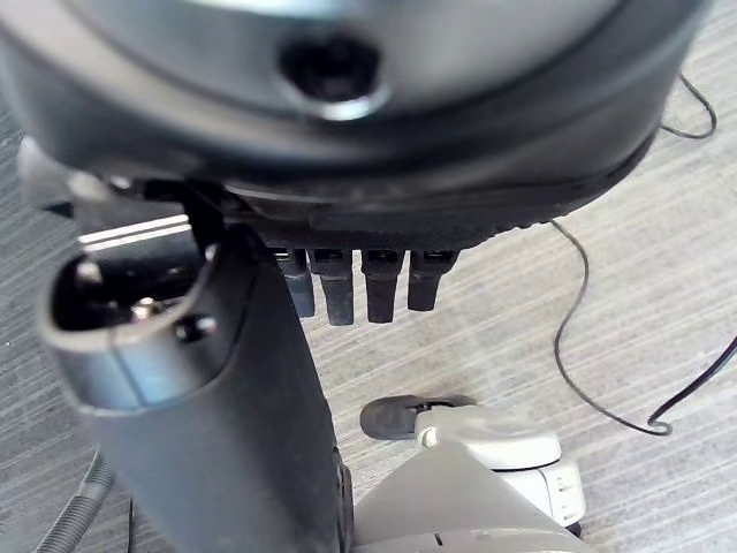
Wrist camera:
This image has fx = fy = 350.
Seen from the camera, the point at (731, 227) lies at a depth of 50.1 cm.
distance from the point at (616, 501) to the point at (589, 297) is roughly 28.8 cm
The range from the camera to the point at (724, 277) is 49.5 cm.
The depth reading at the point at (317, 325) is 60.0 cm.
